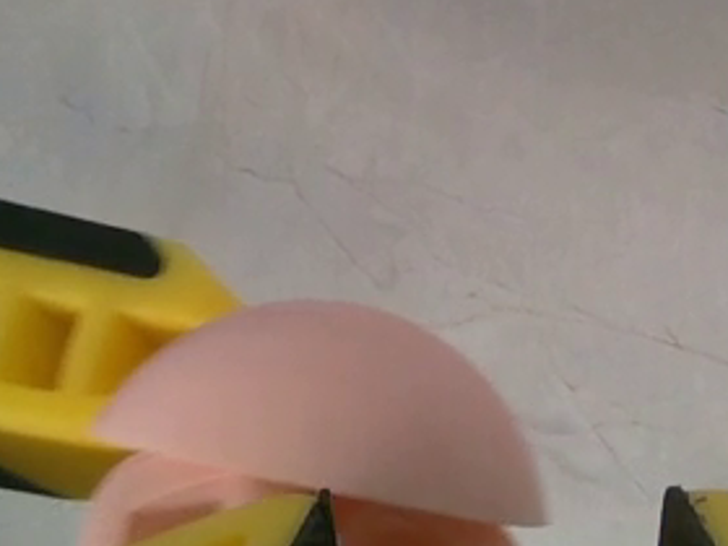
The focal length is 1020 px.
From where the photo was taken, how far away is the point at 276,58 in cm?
42.7

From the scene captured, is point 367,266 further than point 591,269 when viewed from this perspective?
Yes

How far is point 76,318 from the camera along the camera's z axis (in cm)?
12.7

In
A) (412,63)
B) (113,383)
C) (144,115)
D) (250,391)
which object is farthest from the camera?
(144,115)

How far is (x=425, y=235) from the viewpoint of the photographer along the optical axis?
0.384 m

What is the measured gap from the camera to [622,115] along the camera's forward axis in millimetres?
350

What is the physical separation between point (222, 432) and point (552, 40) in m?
0.294

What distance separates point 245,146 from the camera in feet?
1.411

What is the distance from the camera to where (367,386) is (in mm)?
102

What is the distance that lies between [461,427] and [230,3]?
0.371 meters

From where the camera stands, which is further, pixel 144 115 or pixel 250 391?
pixel 144 115

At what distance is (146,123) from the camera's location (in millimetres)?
458

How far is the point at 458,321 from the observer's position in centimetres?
37.4

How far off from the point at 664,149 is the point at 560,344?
0.251ft

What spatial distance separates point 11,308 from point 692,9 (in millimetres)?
283

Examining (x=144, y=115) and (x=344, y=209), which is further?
(x=144, y=115)

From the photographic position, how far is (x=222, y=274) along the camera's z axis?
42.9 cm

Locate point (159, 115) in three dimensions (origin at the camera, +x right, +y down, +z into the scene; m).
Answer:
(-0.088, -0.069, 0.455)

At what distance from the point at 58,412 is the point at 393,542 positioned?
0.133ft

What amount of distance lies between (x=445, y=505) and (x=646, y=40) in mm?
285

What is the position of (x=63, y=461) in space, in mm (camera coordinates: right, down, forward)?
(-36, 22, 131)

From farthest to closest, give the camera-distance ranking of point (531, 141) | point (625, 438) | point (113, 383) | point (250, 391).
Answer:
point (531, 141), point (625, 438), point (113, 383), point (250, 391)

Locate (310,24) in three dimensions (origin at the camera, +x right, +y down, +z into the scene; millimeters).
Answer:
(-22, -103, 421)
